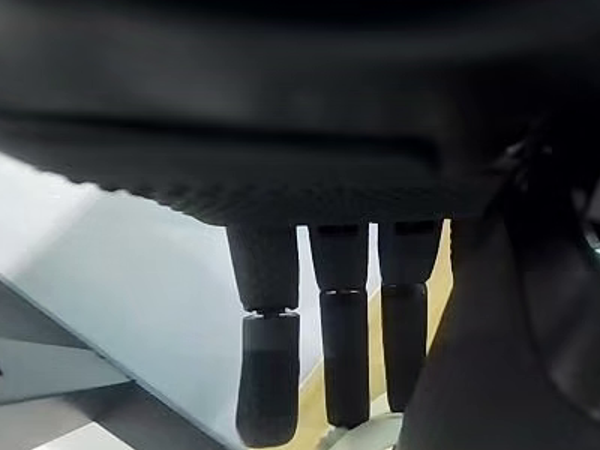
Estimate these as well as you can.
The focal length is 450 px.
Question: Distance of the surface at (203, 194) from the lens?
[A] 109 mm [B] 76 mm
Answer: [B] 76 mm

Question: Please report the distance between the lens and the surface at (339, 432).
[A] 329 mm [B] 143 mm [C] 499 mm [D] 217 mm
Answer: [B] 143 mm

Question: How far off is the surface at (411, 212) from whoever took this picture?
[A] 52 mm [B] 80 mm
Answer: [B] 80 mm

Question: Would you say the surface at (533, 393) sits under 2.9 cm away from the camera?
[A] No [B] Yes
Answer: [A] No

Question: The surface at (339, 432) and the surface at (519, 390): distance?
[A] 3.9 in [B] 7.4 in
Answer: [A] 3.9 in

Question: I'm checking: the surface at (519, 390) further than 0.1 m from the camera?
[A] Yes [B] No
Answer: [B] No

